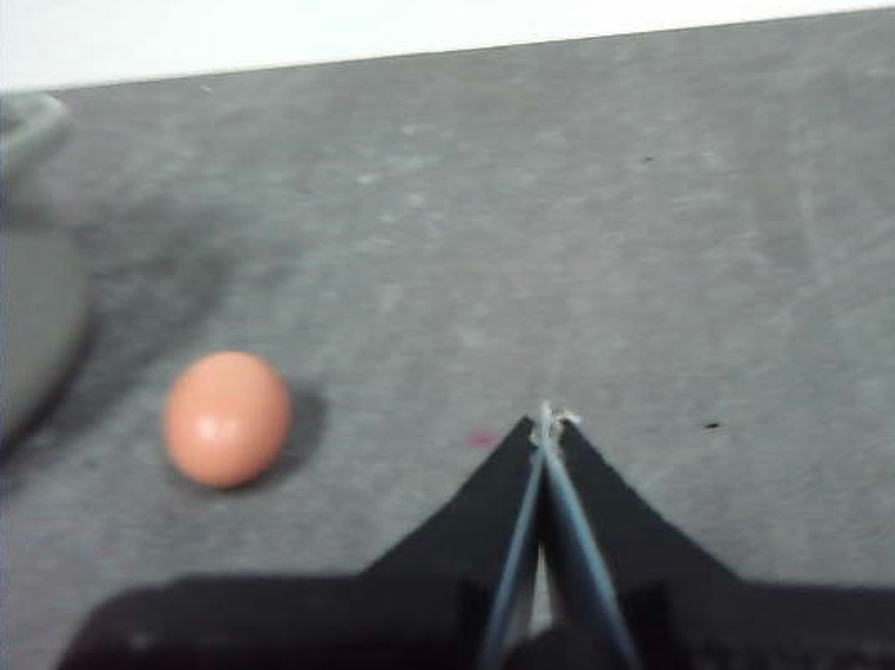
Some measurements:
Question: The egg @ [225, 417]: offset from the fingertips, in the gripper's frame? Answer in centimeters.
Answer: 12 cm left, 7 cm down and 12 cm forward.

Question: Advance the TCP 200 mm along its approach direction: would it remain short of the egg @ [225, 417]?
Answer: No.

